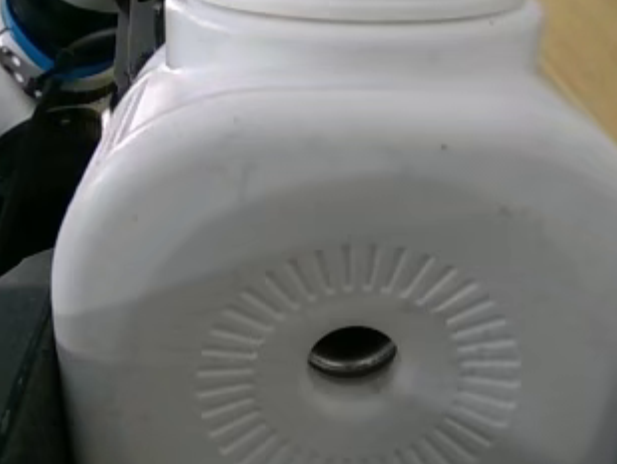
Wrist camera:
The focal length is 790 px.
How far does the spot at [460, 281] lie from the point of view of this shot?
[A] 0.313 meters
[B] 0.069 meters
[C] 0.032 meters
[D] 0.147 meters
B
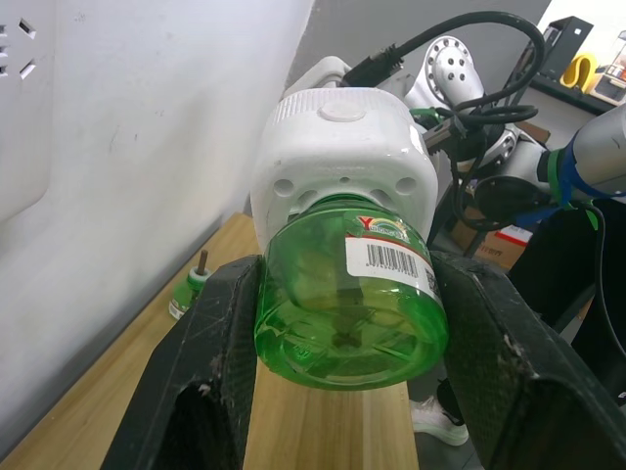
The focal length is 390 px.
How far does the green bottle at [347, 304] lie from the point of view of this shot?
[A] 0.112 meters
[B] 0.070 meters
B
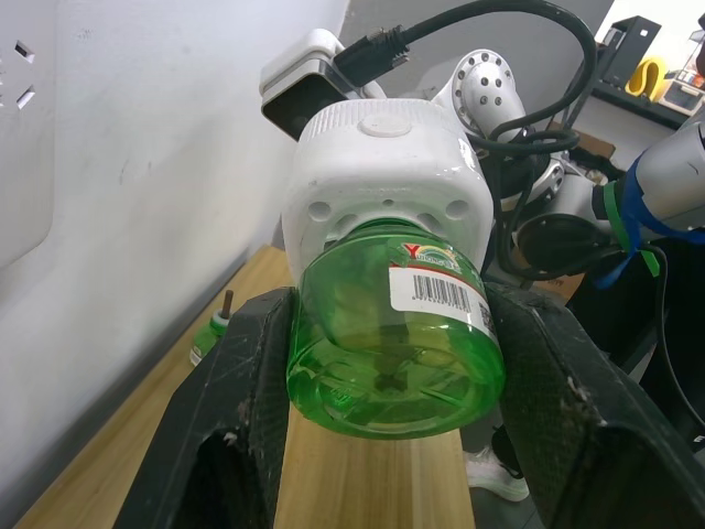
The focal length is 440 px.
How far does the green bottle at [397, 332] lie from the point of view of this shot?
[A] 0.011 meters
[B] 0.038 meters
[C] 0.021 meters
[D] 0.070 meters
D
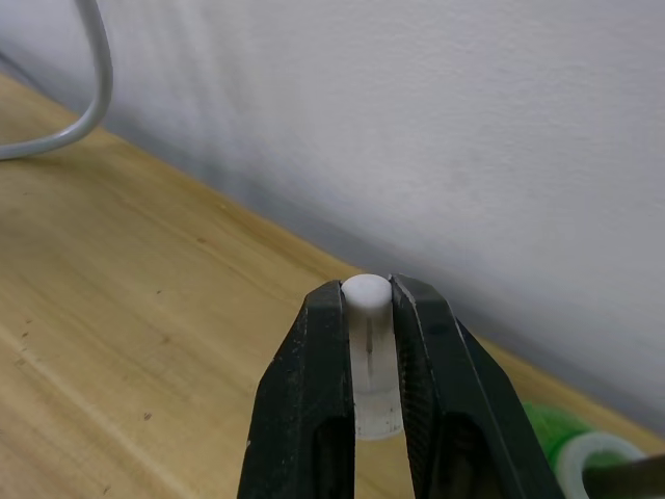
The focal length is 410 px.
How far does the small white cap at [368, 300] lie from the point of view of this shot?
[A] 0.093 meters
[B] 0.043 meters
A
